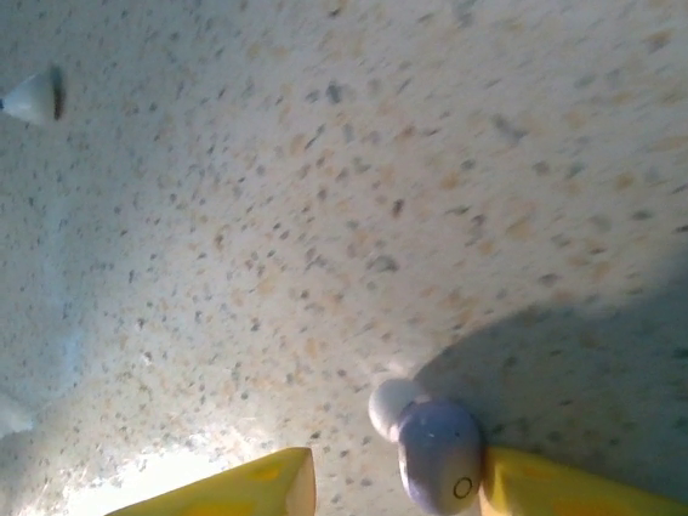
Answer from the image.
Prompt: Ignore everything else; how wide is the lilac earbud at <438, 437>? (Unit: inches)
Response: approx. 0.6 inches

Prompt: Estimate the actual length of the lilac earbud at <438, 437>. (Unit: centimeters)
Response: approx. 2.7 centimeters

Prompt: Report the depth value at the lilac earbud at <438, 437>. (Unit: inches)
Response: approx. 3.5 inches

